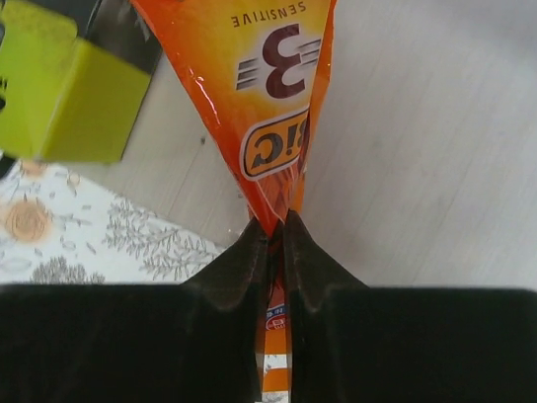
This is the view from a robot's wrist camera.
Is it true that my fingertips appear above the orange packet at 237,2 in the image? No.
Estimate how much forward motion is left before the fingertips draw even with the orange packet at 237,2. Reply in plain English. The forward distance from the fingertips along the approach axis to the orange packet at 237,2 is 2.1 centimetres.
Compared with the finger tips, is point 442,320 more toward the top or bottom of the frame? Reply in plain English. Point 442,320 is closer to the bottom edge than the finger tips.
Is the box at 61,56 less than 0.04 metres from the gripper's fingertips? no
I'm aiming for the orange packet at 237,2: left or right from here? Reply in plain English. In this image, the orange packet at 237,2 sits on the gripper's left.
